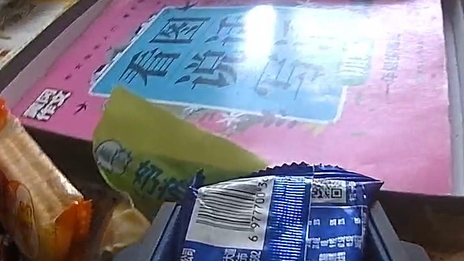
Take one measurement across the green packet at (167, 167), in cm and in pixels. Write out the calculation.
True span ≈ 4.0 cm
Opposite edges: (144, 213), (191, 123)
Span in the image = sqrt((191 - 144)^2 + (213 - 123)^2) = 102 px
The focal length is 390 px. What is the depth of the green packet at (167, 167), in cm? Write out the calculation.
Depth = focal length * true span / span in the image = 390 * 4.0 / 102 = 15.3 cm
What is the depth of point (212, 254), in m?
0.101
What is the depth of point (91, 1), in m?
0.311
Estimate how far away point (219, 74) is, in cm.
23.8
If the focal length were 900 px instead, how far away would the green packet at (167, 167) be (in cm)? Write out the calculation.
Depth = focal length * true span / span in the image = 900 * 4.0 / 102 = 35.3 cm
